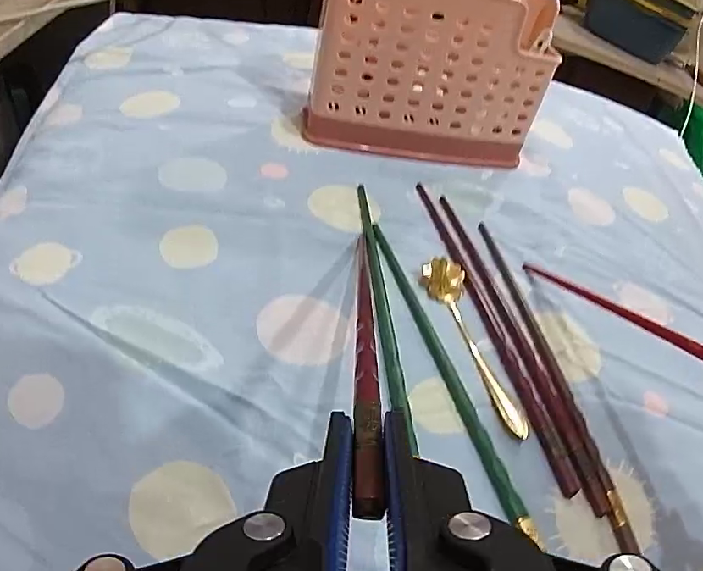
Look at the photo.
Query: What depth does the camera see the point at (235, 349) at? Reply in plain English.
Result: Its depth is about 25.2 centimeters.
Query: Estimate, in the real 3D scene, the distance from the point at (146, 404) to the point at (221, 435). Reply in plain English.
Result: Roughly 3.8 centimeters.
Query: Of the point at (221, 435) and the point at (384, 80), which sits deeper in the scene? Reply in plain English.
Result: It's the point at (384, 80).
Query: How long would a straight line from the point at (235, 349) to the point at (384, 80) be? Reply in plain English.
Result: ~22.3 centimeters
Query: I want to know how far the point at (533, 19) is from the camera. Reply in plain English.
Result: Roughly 37.7 centimeters.
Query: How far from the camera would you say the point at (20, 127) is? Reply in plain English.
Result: 58.5 centimeters from the camera.
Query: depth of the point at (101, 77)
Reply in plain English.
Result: The camera is 41.5 centimeters from the point at (101, 77).
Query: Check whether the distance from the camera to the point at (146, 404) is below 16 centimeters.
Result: No.
